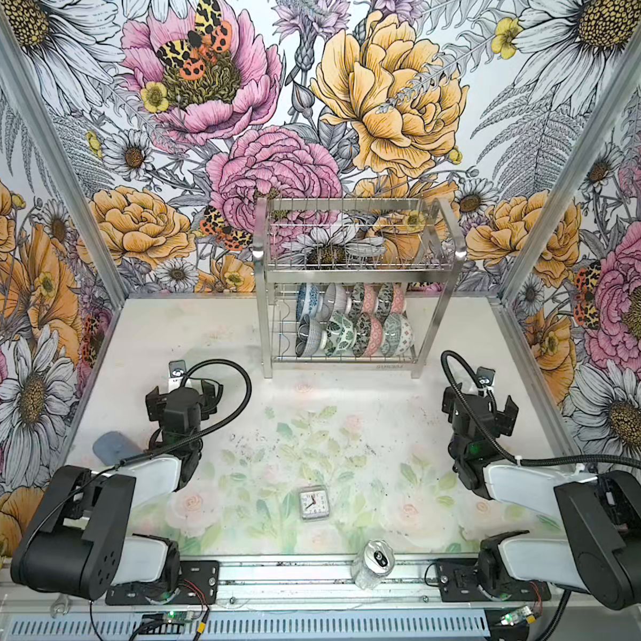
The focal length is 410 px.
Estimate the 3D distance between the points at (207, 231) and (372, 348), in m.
0.533
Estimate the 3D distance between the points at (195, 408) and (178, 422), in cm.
3.7
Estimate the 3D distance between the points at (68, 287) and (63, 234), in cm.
12.6
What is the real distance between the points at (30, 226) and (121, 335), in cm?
37.2
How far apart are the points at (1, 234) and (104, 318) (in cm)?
44.6
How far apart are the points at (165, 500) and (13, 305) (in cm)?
49.4
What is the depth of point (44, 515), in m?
0.448
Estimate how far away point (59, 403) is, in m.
0.951
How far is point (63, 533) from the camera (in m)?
0.442
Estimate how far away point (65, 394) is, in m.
0.968
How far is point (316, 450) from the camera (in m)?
0.919
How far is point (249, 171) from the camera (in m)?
0.967
